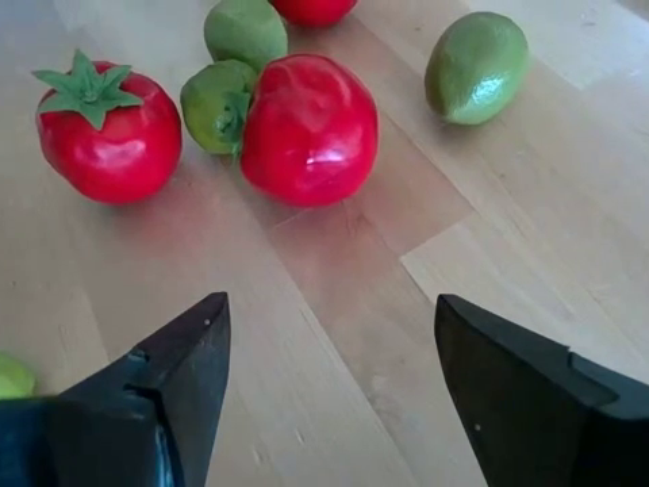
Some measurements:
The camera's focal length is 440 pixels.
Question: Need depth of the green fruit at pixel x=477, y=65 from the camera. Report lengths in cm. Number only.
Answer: 21.2

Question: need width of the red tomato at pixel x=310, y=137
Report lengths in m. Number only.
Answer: 0.058

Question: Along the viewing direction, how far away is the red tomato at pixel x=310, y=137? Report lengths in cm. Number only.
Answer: 18.4

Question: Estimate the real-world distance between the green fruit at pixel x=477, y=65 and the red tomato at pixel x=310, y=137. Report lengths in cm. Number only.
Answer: 9.6

